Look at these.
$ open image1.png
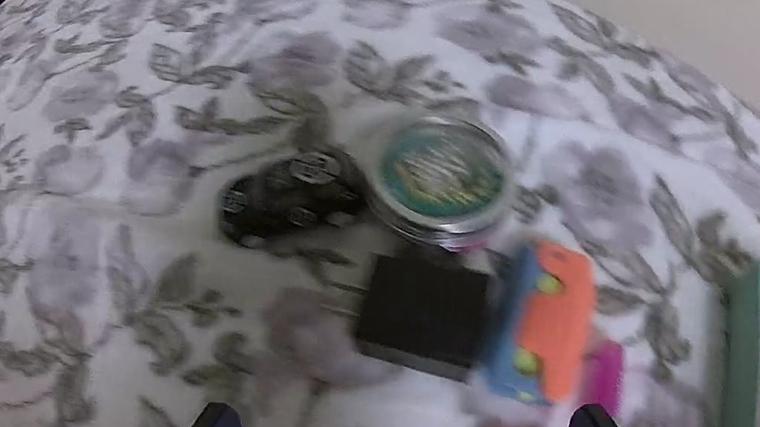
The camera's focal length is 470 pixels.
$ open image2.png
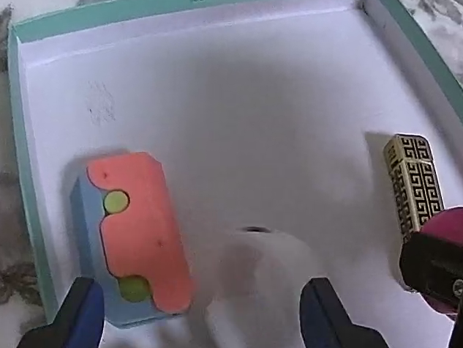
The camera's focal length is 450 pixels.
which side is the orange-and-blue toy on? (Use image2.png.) Left.
